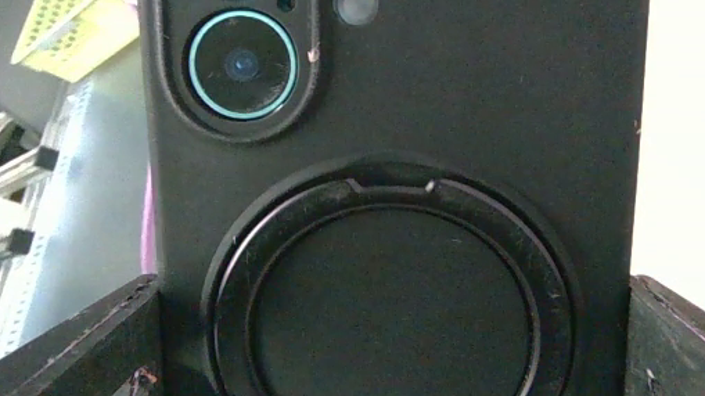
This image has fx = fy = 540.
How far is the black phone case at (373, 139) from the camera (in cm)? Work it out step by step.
Real size ≈ 7.1 cm
Endpoints: (152, 139), (638, 141)
Size in the image = sqrt((638 - 152)^2 + (141 - 139)^2) = 486 px
Distance from the camera = focal length * real size / size in the image = 540 * 7.1 / 486 = 7.9 cm
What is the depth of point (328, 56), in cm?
7.6
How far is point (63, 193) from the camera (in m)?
0.689
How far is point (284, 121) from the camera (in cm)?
7.6
